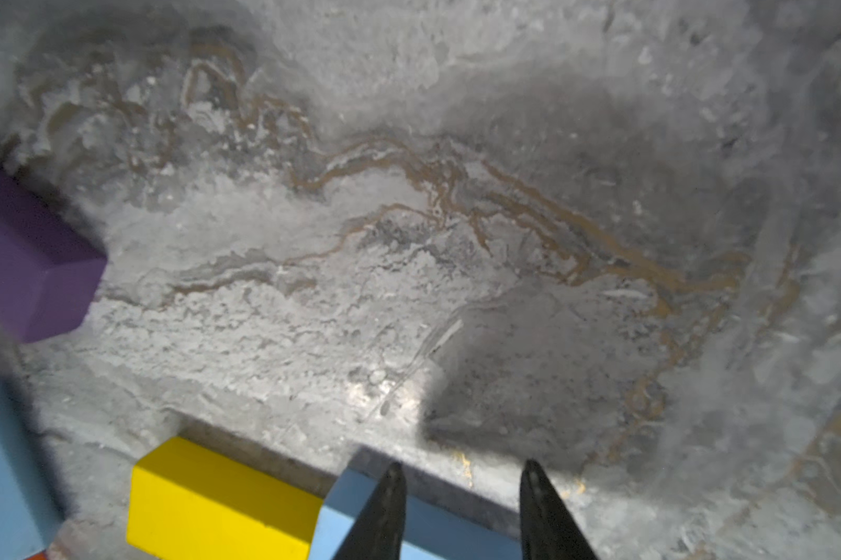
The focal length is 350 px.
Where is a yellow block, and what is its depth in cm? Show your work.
Position in the image: (217, 519)
Opposite edges: (132, 481), (307, 559)
Size in the image = sqrt((307 - 132)^2 + (559 - 481)^2) = 192 px
True size ≈ 5.8 cm
Distance = focal length * true size / size in the image = 350 * 5.8 / 192 = 10.6 cm
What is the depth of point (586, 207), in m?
0.089
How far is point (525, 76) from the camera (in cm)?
8.5
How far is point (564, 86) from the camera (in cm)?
8.4
